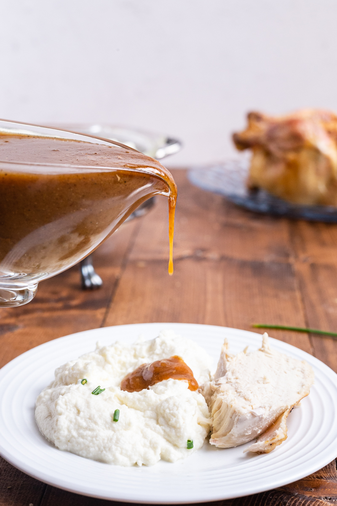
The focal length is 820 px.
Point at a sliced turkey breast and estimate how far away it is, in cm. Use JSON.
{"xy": [255, 396], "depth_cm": 58.3}
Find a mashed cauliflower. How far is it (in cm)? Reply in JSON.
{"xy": [138, 410], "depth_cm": 57.1}
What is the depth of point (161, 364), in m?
0.606
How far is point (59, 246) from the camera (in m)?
0.561
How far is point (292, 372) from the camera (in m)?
0.618
